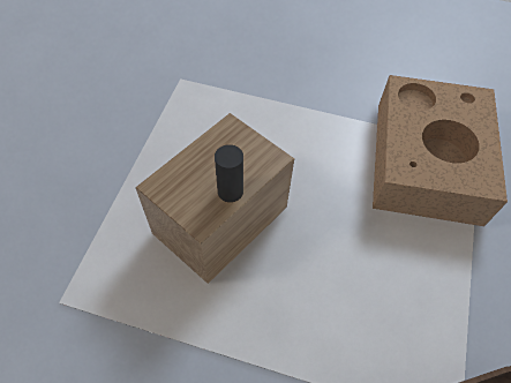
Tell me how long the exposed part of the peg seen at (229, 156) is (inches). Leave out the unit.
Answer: 1.5
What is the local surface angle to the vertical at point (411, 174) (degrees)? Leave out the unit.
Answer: 90
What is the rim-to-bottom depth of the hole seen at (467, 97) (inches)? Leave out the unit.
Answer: 0.2
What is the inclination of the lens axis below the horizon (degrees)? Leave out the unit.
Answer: 56
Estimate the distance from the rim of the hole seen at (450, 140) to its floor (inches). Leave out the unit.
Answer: 1.0
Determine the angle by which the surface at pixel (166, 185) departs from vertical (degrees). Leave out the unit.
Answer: 90
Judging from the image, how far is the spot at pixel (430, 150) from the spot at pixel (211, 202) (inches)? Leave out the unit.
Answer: 8.4
